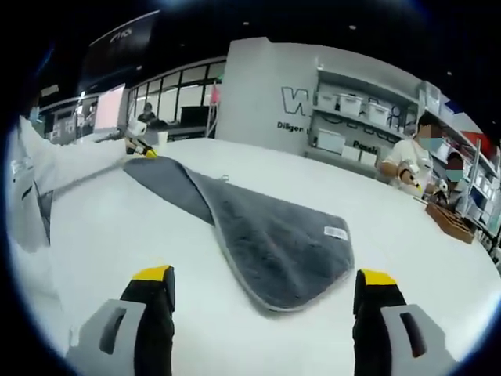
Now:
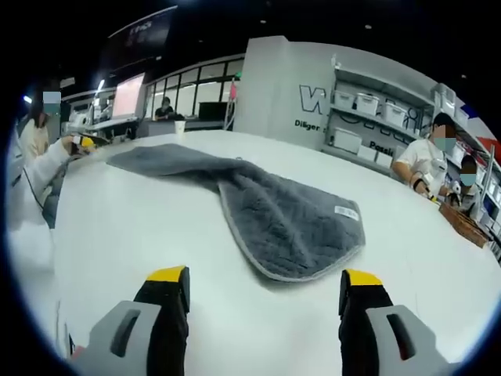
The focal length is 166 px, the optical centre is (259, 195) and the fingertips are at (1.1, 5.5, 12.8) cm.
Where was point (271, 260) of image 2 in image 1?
[267, 292]
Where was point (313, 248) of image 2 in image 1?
[304, 278]
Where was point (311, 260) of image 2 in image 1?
[303, 290]
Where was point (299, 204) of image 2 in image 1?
[290, 232]
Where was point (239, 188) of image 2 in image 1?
[232, 216]
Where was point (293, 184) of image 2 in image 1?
[283, 205]
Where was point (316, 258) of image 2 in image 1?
[308, 287]
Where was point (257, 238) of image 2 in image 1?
[254, 272]
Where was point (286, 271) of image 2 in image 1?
[281, 302]
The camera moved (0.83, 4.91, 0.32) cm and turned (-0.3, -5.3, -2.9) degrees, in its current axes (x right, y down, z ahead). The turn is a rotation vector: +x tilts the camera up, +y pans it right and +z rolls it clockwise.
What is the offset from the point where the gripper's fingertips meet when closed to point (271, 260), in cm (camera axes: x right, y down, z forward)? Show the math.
In image 1: (267, 292)
Lens distortion: too large to triangulate
Estimated depth: about 16.5 cm
Right of the camera: about 1.3 cm
Down from the camera: about 6.9 cm
From the fingertips = (right, down, depth) - fingertips = (1.3, 6.9, 16.5) - (1.1, 5.5, 12.8) = (0.2, 1.4, 3.7) cm
Would closing now pinch that exact spot? no
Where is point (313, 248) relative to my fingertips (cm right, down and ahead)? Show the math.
In image 1: (304, 278)
Lens distortion: too large to triangulate
Estimated depth: about 18.8 cm
Right of the camera: about 6.7 cm
Down from the camera: about 6.5 cm
From the fingertips = (right, down, depth) - fingertips = (6.7, 6.5, 18.8) - (1.1, 5.5, 12.8) = (5.6, 1.0, 6.0) cm
Would closing now pinch that exact spot? no
